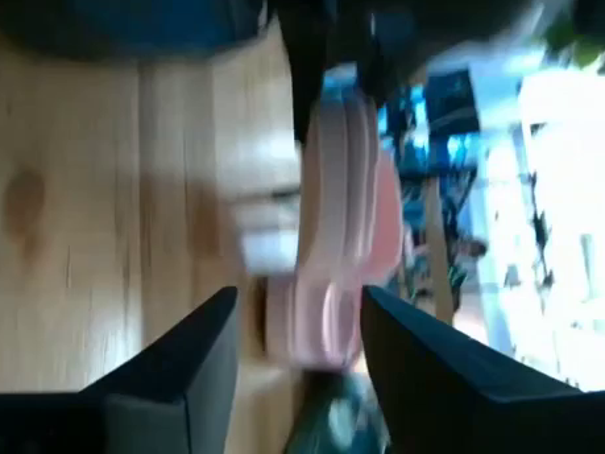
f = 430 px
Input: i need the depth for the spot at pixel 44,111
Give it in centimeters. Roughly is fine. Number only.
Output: 15
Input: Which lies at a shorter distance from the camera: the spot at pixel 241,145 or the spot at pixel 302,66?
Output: spot at pixel 302,66
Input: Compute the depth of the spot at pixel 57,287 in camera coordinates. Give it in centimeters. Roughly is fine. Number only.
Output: 15
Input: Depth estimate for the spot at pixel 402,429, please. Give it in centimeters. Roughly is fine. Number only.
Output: 8
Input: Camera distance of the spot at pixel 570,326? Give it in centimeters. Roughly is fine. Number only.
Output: 366
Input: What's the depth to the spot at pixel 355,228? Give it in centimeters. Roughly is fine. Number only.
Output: 22
